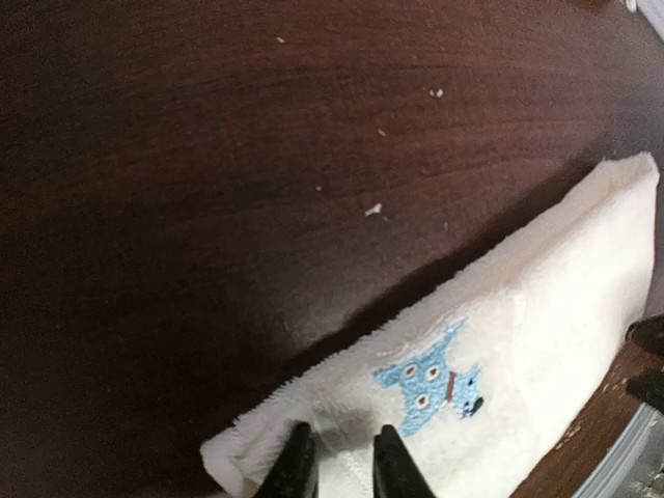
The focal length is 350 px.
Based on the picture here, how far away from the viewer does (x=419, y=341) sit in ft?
0.328

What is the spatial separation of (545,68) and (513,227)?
83mm

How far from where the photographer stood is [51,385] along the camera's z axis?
0.222 ft

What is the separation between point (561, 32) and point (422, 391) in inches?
7.59

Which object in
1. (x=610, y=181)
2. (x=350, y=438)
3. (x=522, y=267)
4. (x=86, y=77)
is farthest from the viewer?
(x=610, y=181)

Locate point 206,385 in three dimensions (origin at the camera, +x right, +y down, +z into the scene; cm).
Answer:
(-3.6, 3.4, 8.6)

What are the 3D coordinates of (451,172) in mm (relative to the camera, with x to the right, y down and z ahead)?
(37, -29, 111)

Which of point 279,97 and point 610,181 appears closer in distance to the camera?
point 279,97

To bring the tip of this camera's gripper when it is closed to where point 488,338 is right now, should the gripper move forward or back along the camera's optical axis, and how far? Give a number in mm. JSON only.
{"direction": "forward", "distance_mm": 18}

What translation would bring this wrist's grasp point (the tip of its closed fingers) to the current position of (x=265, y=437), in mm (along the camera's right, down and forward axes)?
(-22, -3, -6)

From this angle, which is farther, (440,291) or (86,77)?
(440,291)

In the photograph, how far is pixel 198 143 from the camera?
7.9cm

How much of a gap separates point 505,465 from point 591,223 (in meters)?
0.119

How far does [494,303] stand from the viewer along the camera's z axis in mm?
110

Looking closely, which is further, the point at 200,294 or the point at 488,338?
the point at 488,338

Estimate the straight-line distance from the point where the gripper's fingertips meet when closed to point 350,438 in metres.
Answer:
0.002

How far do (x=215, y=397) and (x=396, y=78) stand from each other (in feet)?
0.358

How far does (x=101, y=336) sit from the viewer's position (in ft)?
0.241

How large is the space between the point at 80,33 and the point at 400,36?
0.097m

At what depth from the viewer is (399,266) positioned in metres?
0.106

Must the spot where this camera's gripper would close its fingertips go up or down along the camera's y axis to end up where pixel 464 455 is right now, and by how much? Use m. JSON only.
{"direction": "down", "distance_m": 0.023}

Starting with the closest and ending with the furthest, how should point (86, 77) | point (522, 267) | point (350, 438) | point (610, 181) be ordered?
point (86, 77) → point (350, 438) → point (522, 267) → point (610, 181)

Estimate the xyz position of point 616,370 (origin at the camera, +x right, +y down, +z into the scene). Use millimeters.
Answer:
(211, 86, 200)

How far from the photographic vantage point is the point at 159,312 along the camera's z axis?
79mm

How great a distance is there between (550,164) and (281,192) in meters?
0.121

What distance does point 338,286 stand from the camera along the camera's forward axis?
98 mm

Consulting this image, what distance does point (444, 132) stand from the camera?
108mm
